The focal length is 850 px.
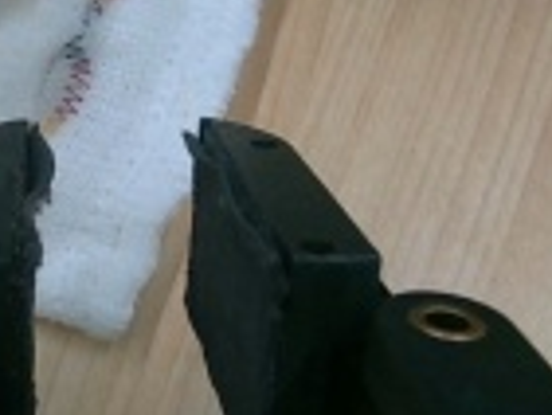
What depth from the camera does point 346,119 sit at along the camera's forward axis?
17.3 cm

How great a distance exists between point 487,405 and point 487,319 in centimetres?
1.3

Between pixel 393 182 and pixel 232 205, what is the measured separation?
0.079 meters

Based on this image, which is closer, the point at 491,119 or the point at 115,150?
the point at 115,150

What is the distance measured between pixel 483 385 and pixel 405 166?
9.9cm

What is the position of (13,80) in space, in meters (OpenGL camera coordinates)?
(-0.046, 0.023, -0.145)

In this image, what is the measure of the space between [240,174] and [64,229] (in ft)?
0.193

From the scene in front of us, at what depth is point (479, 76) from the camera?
181 mm

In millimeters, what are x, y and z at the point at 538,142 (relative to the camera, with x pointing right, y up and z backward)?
(47, 12, -177)

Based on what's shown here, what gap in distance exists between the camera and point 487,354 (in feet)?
0.257

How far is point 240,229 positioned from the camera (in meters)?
0.091

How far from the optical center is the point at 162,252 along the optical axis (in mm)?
155

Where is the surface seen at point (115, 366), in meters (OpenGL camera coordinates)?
(-0.028, -0.028, -0.146)

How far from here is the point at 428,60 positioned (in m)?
0.181

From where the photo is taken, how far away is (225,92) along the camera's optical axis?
16.5 cm

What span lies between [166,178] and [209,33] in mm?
33

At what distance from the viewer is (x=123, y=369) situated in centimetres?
14.6

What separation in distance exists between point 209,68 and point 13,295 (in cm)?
9.5

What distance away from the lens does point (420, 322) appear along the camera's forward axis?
82 mm
